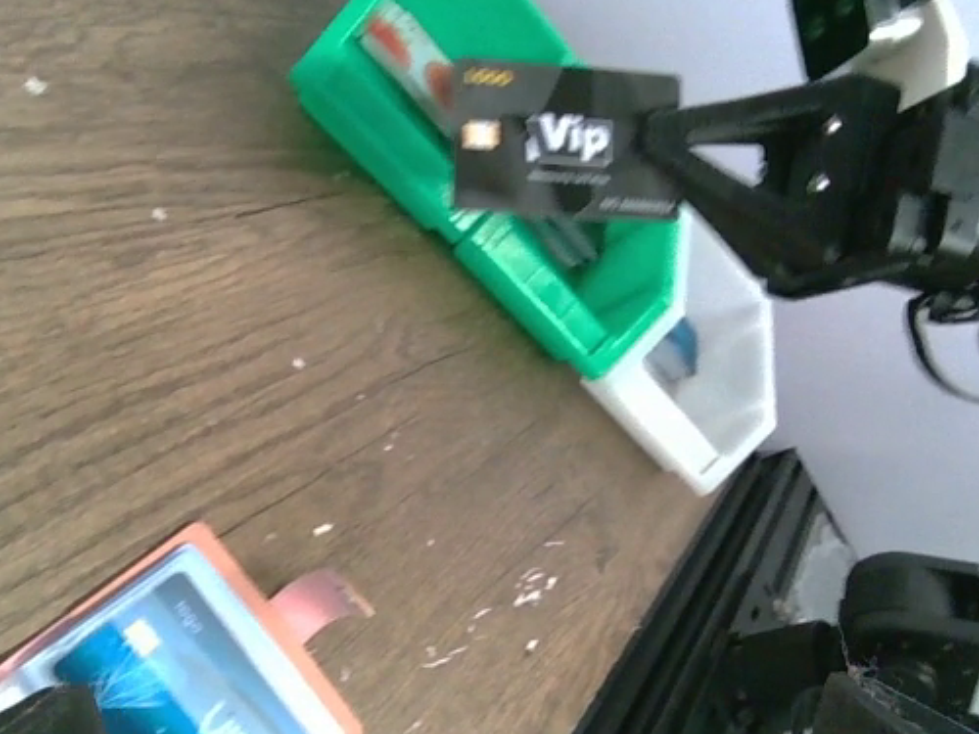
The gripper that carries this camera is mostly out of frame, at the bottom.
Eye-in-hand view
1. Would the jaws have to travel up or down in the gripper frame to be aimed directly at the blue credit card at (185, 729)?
down
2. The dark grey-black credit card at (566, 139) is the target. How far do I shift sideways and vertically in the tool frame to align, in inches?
right: 1.5 inches, up: 2.2 inches
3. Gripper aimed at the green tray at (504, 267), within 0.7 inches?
no
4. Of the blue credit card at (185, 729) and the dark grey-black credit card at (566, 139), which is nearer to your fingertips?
the blue credit card
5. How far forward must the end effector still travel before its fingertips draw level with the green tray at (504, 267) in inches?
14.3 inches
